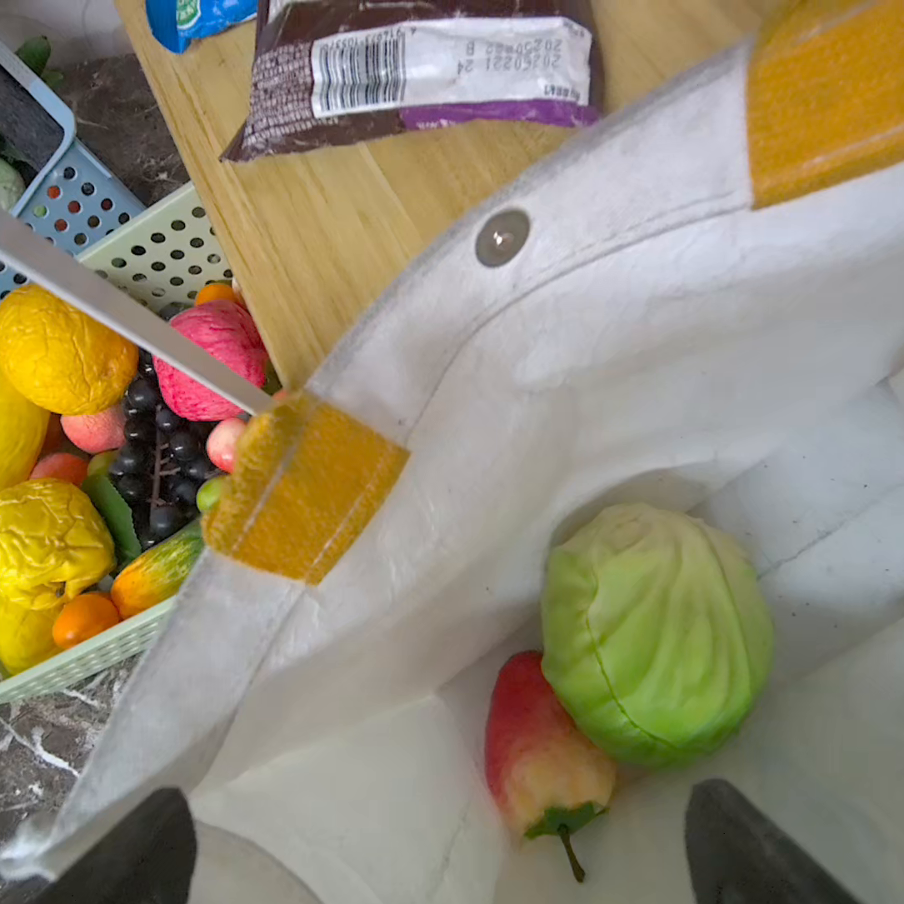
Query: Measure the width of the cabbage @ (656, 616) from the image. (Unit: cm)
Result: I'd say 8.6 centimetres.
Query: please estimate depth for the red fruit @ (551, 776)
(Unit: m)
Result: It's about 0.237 metres away.
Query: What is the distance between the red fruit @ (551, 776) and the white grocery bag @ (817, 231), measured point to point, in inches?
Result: About 8.0 inches, straight-line.
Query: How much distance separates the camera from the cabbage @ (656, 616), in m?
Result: 0.203 metres from the camera.
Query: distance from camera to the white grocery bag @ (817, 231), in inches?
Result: Around 5.2 inches.
